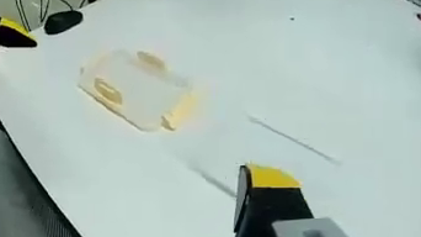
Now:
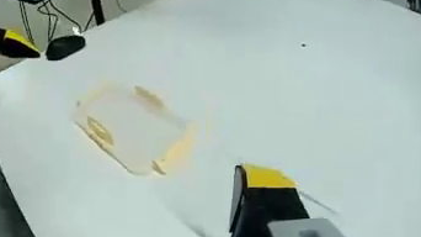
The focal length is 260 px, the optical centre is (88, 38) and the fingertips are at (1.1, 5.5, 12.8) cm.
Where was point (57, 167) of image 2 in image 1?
[66, 129]
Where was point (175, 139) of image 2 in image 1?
[180, 97]
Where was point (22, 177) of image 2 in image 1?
[32, 141]
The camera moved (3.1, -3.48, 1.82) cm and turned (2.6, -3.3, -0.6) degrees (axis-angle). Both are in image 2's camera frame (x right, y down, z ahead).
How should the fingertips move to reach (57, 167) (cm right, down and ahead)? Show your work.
In image 1: (66, 129)
Lens distortion: too large to triangulate
Estimated depth: about 32.6 cm
Right of the camera: about -4.3 cm
Down from the camera: about 17.6 cm
From the fingertips = (right, down, depth) - fingertips = (-4.3, 17.6, 32.6) - (1.1, 5.5, 12.8) = (-5.4, 12.1, 19.8) cm
Would the fingertips close on that exact spot? no
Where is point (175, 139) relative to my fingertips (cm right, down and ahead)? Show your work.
In image 1: (180, 97)
Lens distortion: too large to triangulate
Estimated depth: about 32.5 cm
Right of the camera: about 12.0 cm
Down from the camera: about 13.8 cm
From the fingertips = (right, down, depth) - fingertips = (12.0, 13.8, 32.5) - (1.1, 5.5, 12.8) = (10.9, 8.3, 19.7) cm
Would the fingertips close on that exact spot? no
